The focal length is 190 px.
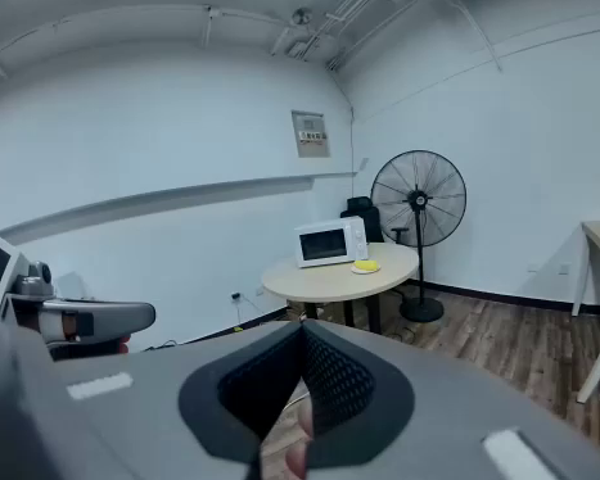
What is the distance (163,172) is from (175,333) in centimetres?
144.1

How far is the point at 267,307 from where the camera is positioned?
2016 mm

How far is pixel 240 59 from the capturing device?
154.3 cm

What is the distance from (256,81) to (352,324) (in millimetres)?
2566

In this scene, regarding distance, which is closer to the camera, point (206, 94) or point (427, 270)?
point (206, 94)

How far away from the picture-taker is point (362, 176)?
2394mm

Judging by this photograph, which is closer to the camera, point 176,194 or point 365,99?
point 176,194

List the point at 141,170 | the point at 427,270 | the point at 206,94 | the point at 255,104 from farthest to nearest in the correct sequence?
1. the point at 427,270
2. the point at 255,104
3. the point at 206,94
4. the point at 141,170

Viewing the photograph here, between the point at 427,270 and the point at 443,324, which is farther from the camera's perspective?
the point at 427,270

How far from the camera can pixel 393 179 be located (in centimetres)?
146.1

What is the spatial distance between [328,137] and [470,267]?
2.14 meters

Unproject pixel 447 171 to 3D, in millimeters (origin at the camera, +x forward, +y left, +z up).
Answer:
(1244, -1169, 531)

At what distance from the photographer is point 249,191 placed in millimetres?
1882

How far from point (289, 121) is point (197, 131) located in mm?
976

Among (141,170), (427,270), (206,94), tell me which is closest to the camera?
(141,170)

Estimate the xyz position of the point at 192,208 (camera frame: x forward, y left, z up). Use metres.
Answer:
(1.625, 0.984, 0.277)

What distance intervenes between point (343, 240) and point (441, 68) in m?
1.95

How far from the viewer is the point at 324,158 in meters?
2.14

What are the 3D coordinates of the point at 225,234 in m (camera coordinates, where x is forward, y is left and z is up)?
(1.785, 0.711, 0.051)

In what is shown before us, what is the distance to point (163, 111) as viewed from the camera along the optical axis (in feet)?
4.22

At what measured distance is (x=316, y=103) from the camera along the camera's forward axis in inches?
80.33

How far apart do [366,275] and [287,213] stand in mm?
1343

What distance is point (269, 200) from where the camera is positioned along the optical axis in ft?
6.52
